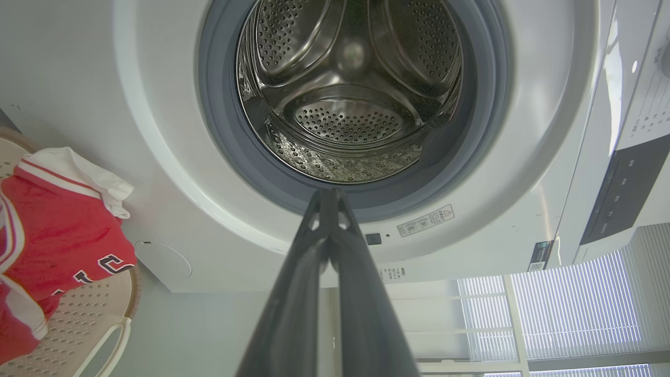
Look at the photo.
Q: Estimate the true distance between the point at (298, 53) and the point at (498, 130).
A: about 19.9 in
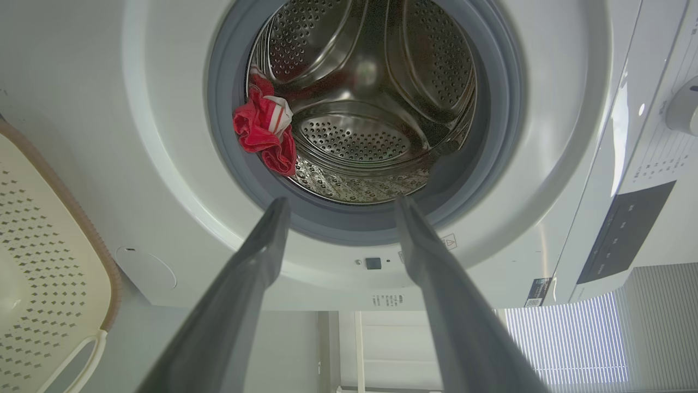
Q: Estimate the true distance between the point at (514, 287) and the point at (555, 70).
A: about 11.5 in
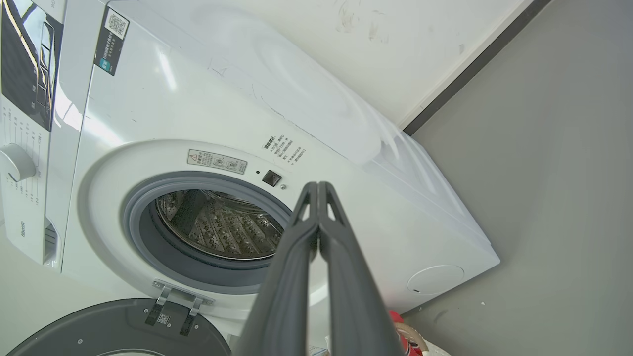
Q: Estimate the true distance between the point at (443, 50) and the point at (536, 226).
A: about 23.4 in
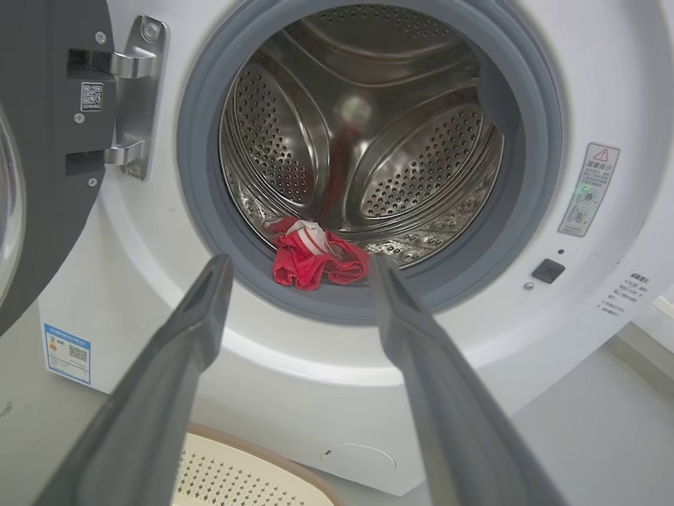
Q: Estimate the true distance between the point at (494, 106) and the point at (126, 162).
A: about 13.5 in
